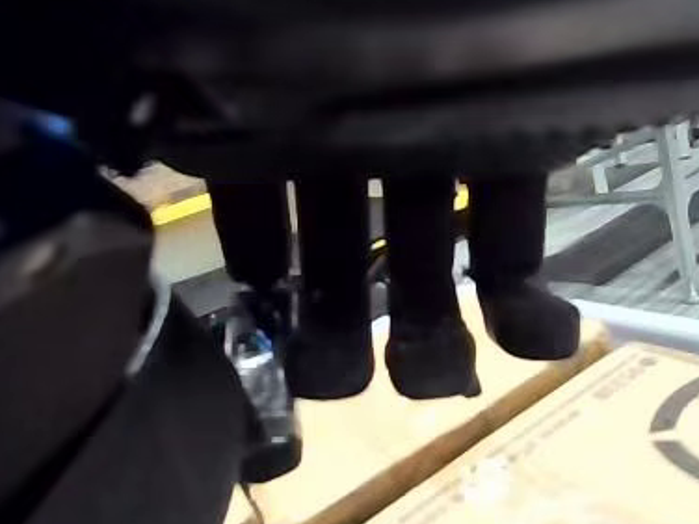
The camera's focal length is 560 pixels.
what depth is the surface at [566, 454] at
Use centimeters.
23.8 cm
What's the as-the-crow-flies distance from the surface at [514, 439] to the surface at [566, 454] (centimeters)?
2.4 cm
Give the range difference of the surface at [404, 365] relative to the surface at [95, 342]. Use centimeters.
4.6 cm
distance camera the surface at [514, 439]
Use centimeters.
25.6 cm
Tell me the distance from the viewpoint to the surface at [657, 452]. Use centimeters.
22.4 cm
